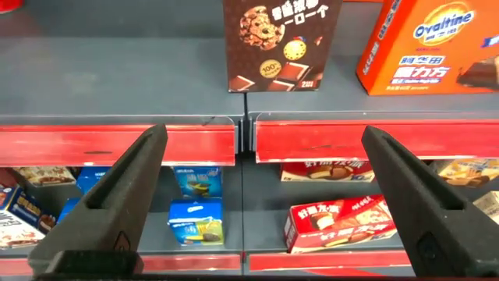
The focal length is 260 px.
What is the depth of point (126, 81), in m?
0.266
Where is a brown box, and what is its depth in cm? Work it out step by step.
Location: (279, 30)
Endpoints: (226, 46), (330, 46)
Size in pixels = 330 - 226 = 104 px
Real size ≈ 8.9 cm
Distance from the camera = focal length × real size / size in pixels = 260 × 8.9 / 104 = 22.2 cm
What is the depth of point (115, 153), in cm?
23.9
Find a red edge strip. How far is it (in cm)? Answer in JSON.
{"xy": [158, 264], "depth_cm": 54.8}
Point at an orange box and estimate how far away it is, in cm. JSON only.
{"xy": [430, 55], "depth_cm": 21.8}
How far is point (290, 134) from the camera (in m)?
0.234
